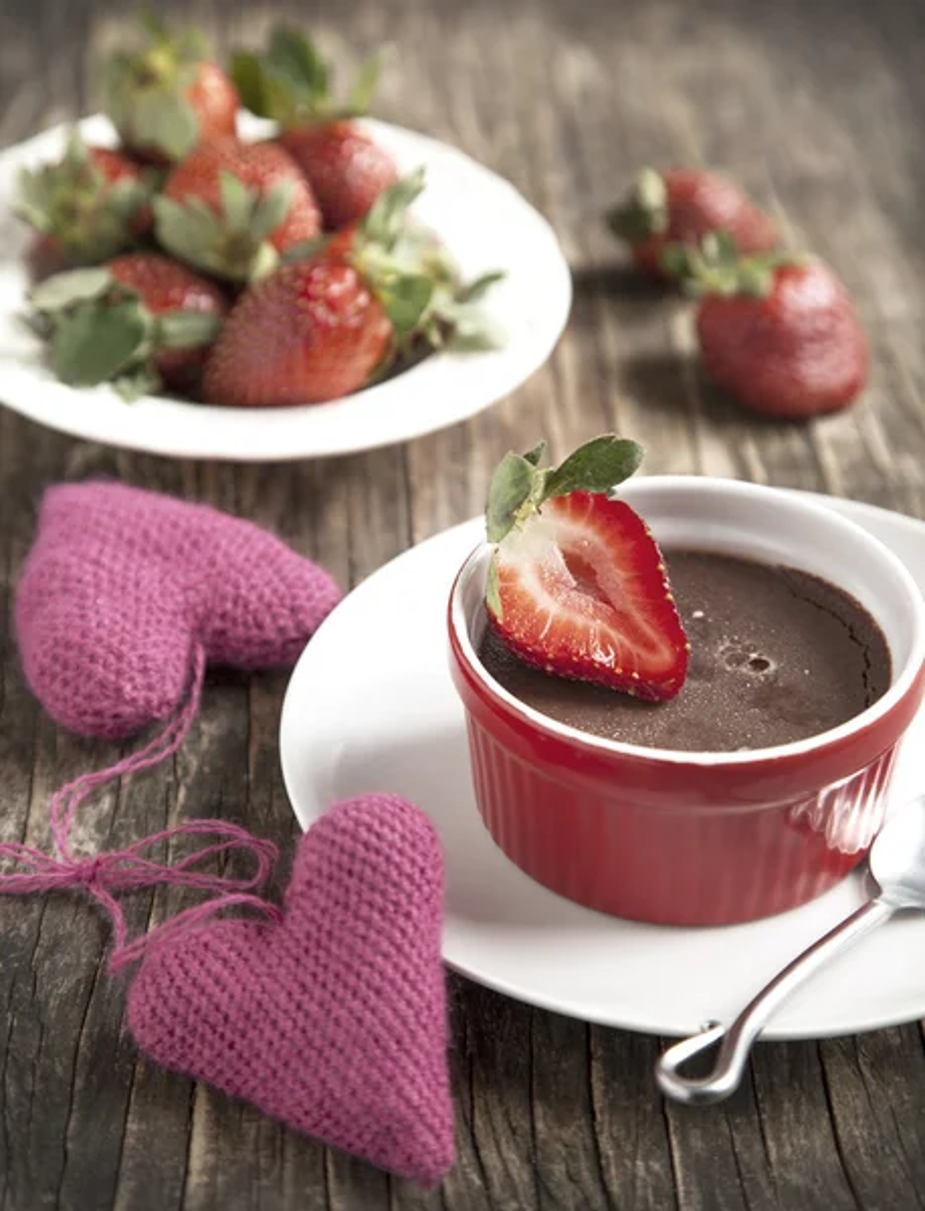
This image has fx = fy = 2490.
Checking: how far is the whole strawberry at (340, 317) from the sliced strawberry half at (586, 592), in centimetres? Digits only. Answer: 14.6
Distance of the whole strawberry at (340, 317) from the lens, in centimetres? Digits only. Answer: 55.9
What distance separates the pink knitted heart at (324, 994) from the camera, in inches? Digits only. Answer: 15.9
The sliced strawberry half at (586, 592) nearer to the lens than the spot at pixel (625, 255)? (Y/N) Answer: Y.
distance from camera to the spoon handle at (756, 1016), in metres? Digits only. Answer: 0.398
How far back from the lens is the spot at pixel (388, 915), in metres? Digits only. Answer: 0.406
